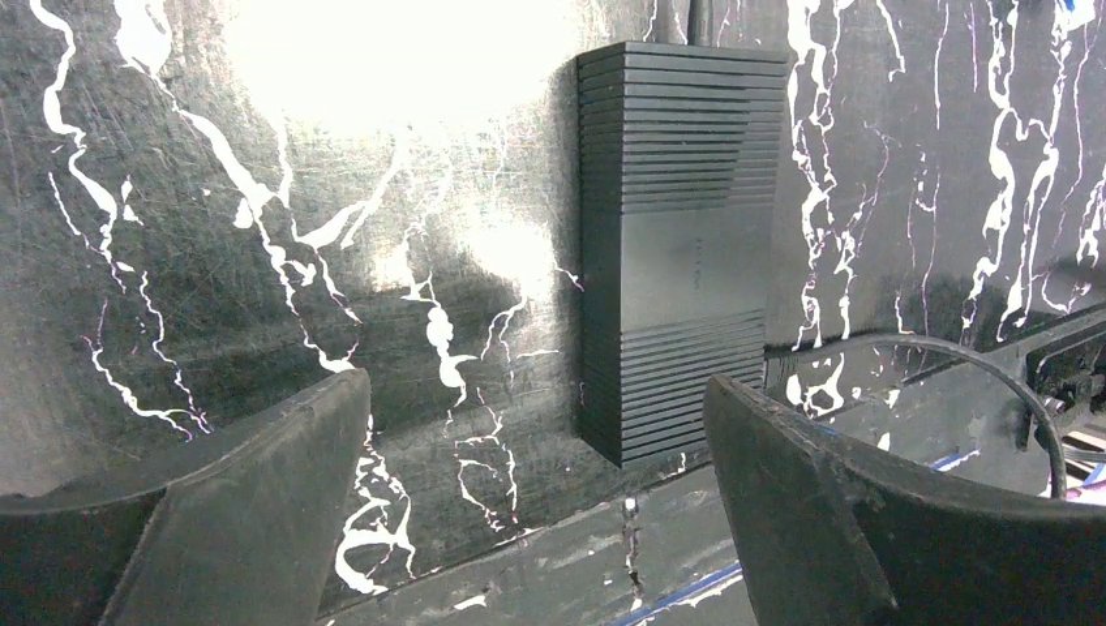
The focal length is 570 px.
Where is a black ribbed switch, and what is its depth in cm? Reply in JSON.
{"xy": [681, 103], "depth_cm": 17.5}
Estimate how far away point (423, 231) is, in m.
0.18
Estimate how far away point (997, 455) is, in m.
0.37
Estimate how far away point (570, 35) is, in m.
0.18
